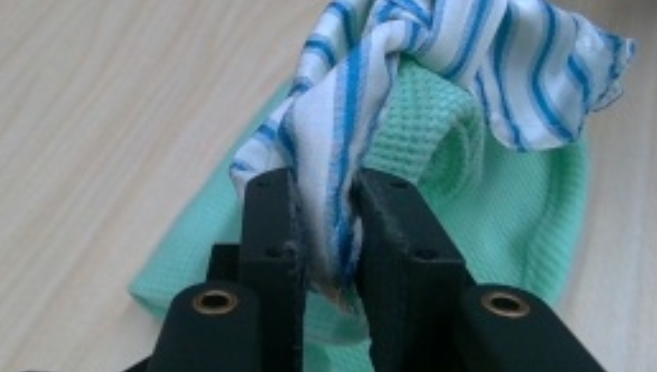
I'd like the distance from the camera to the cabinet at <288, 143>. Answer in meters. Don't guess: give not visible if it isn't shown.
not visible
